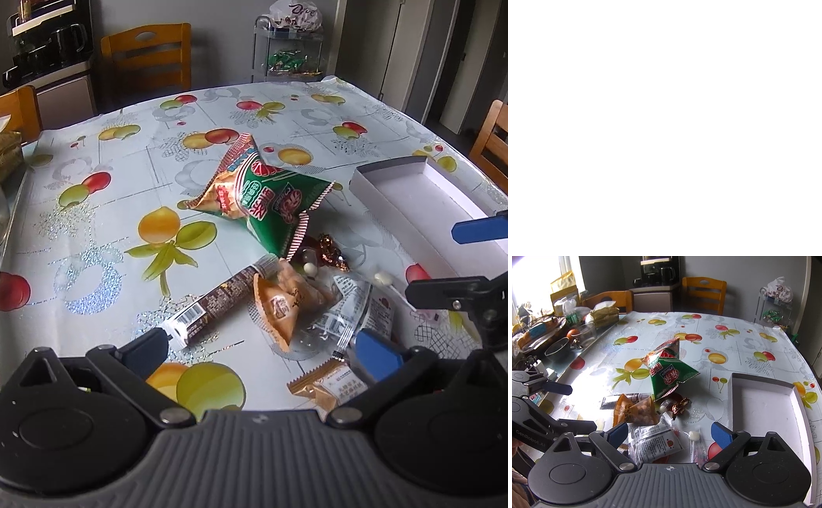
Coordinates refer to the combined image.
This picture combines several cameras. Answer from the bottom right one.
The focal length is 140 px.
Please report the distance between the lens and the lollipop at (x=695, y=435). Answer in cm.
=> Close to 25.3 cm.
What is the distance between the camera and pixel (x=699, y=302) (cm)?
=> 123.5 cm.
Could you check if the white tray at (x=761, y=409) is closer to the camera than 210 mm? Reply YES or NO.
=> NO
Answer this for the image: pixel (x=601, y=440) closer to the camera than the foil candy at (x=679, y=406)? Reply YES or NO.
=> YES
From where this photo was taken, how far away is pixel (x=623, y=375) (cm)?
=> It's about 38.1 cm away.
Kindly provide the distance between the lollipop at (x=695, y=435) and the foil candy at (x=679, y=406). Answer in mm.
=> It comes to 68 mm.
